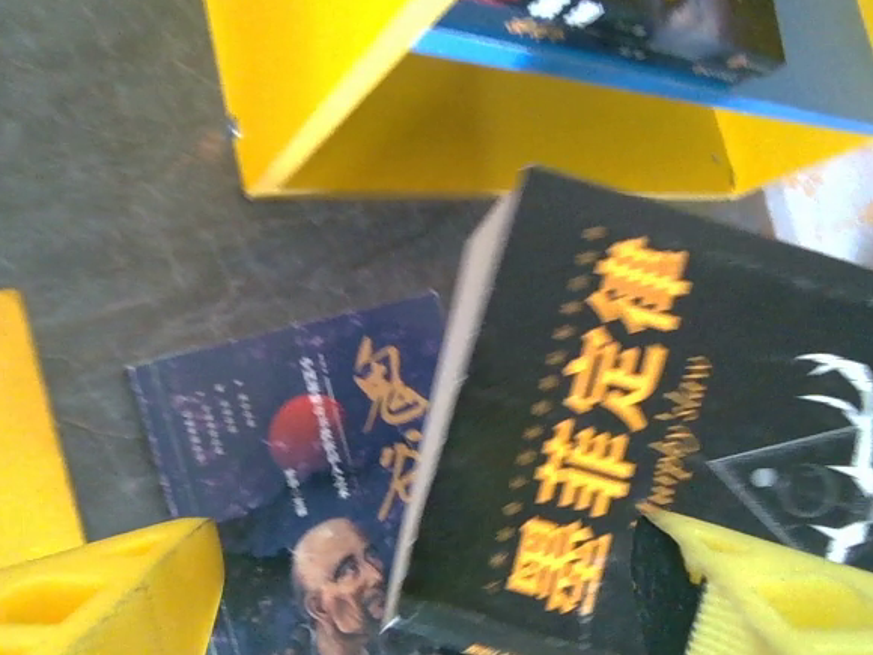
If the robot picked up the yellow cartoon book seen at column 8, row 496, would it need to carry it left or right to reach the black book seen at column 646, row 357? Right
Which direction, right or left, would a robot push the black book seen at column 646, row 357 to get it to the dark blue book seen at column 285, row 432? Left
which direction in depth does the black book seen at column 646, row 357 travel to get to the dark blue book seen at column 285, row 432: farther from the camera or closer to it? Farther
